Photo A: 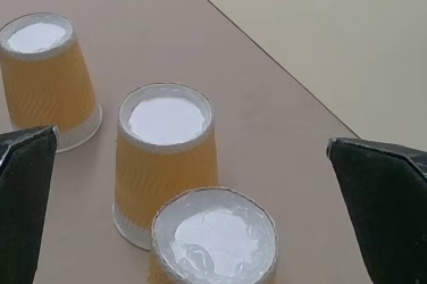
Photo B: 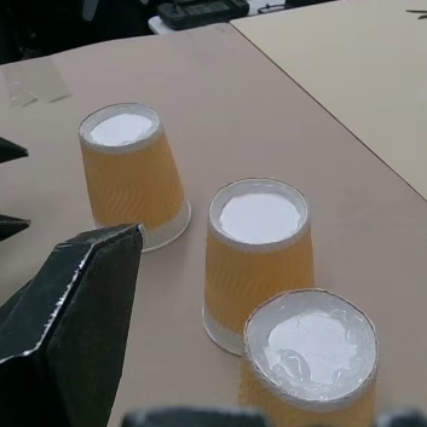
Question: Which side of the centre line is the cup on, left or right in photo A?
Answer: Left

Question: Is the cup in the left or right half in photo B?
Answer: Left

